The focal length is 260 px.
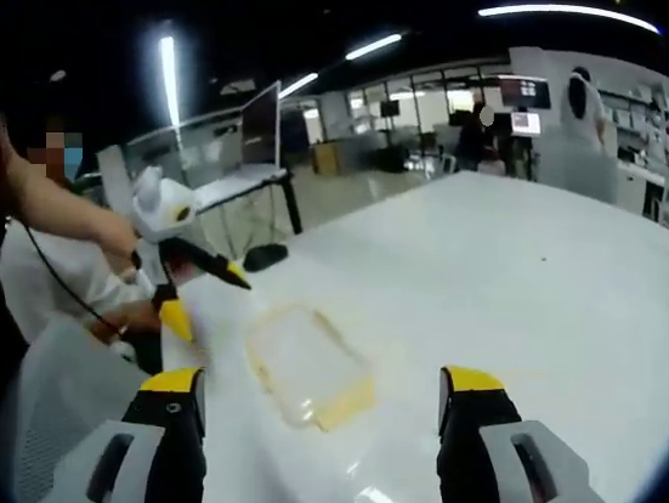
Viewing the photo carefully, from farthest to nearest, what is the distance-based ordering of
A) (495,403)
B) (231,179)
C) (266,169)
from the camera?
1. (231,179)
2. (266,169)
3. (495,403)

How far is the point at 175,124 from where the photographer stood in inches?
165.50

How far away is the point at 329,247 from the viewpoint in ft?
1.778

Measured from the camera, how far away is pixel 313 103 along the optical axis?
4.920 m

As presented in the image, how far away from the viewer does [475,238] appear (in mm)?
467

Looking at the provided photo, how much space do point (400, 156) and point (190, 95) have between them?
4.365 metres

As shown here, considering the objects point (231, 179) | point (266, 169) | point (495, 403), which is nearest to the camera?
point (495, 403)

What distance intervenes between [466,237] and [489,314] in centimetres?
23.2

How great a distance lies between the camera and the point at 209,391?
243 millimetres

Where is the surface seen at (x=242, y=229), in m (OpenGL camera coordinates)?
(-0.375, 0.091, -0.997)

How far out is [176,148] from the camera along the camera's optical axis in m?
4.315

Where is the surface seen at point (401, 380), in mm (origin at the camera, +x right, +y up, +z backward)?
(69, -132, -233)

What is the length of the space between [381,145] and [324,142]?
118.4 cm

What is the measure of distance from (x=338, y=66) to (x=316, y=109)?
1117 millimetres

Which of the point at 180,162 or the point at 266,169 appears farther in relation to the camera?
the point at 180,162

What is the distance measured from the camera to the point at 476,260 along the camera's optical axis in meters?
0.399

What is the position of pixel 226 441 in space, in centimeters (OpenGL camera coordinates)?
(-10.2, -18.7, -18.4)

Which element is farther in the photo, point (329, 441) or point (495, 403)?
point (329, 441)

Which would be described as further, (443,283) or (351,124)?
(351,124)

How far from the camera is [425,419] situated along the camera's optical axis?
187 millimetres

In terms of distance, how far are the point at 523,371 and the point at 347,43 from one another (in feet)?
17.583

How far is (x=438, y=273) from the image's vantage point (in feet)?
1.278

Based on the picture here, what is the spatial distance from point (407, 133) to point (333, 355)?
522.4cm
